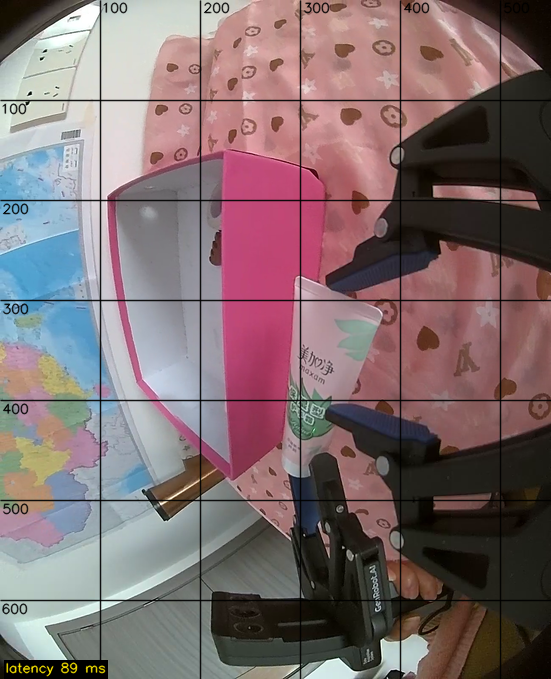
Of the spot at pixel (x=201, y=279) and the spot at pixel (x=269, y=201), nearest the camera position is the spot at pixel (x=269, y=201).
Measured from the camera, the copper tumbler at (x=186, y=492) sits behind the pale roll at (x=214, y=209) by 243 mm.
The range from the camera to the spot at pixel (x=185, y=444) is 571 mm.
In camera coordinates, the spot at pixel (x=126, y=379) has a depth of 426 mm.
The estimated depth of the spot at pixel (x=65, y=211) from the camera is 231 mm.
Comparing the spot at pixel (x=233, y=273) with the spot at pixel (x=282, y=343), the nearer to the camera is the spot at pixel (x=233, y=273).
